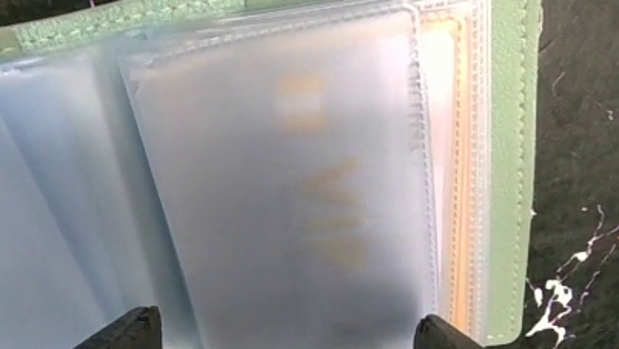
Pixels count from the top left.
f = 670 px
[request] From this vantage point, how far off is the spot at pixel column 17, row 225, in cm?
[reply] About 13.7 cm.
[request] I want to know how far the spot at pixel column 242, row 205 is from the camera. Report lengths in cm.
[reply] About 13.3 cm.
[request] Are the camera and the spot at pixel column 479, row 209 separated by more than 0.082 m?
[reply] Yes.
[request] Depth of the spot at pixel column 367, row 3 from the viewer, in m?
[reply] About 0.125 m.
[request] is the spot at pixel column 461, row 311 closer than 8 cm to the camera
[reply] No.
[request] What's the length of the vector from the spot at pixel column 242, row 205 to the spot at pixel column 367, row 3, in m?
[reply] About 0.045 m.
